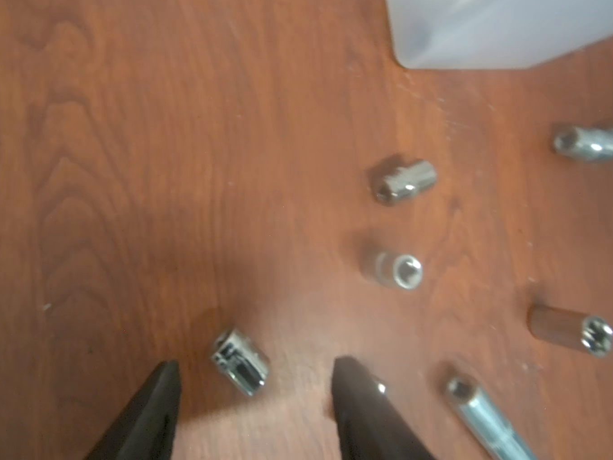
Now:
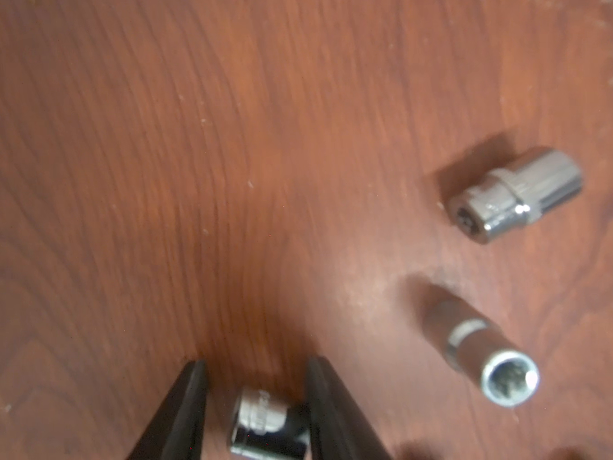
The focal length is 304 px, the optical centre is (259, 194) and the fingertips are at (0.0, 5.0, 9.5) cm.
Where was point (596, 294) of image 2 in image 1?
[451, 255]
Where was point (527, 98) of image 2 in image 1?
[409, 138]
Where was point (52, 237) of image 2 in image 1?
[122, 171]
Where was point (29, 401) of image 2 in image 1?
[67, 302]
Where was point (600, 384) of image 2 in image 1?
[459, 314]
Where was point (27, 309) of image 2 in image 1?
[87, 223]
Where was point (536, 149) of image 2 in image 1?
[416, 160]
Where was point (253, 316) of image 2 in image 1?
[254, 247]
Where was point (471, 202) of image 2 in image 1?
[387, 181]
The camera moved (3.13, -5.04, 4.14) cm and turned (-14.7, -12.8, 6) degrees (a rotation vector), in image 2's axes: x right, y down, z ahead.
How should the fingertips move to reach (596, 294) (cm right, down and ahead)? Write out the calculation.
Match in image 1: (451, 255)
Lens distortion: small
Corrected for the turn = (451, 255) rotated by (14.7, 12.8, -6) degrees = (563, 152)
Shift in y = 152 - 294 = -142 px
Pixels from centre = 152 - 194 = -42 px
Depth = (focal length × move down - pixels from centre × move ahead) / shift = (304 × (-5.04) - (-42) × 4.14) / (-142) = (-1532.16 - (-173.88)) / (-142) = -1358.28 / (-142) = 9.6 cm
Right of the camera ≈ 10.7 cm
Down from the camera ≈ 2.9 cm
From the fingertips = (right, down, depth) - fingertips = (10.7, 2.9, 9.6) - (0.0, 5.0, 9.5) = (10.7, -2.1, 0.1) cm
If I closed now, would that point be between the fingertips? no
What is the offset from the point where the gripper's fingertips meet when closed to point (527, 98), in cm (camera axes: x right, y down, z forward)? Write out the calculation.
Match in image 1: (409, 138)
Lens distortion: small
Corrected for the turn = (409, 138) rotated by (14.7, 12.8, -6) degrees = (515, 9)
Shift in y = 9 - 98 = -89 px
Pixels from centre = 9 - 194 = -185 px
Depth = (focal length × move down - pixels from centre × move ahead) / shift = (304 × (-5.04) - (-185) × 4.14) / (-89) = (-1532.16 - (-765.9)) / (-89) = -766.26 / (-89) = 8.6 cm
Right of the camera = (x - centre x) × depth / focal length = (527 - 259) × 8.6 / 304 = 7.6 cm
Down from the camera = (y - centre y) × depth / focal length = (98 - 194) × 8.6 / 304 = -2.7 cm
From the fingertips = (right, down, depth) - fingertips = (7.6, -2.7, 8.6) - (0.0, 5.0, 9.5) = (7.6, -7.7, -0.9) cm
If I closed now, would that point be between the fingertips? no
